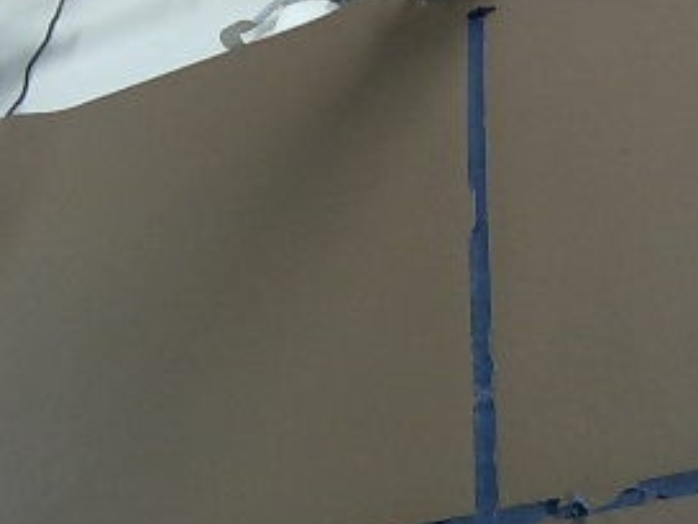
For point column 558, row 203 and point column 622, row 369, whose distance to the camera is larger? point column 558, row 203
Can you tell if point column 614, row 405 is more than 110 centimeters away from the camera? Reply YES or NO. NO.
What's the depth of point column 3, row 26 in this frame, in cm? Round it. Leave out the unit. 125
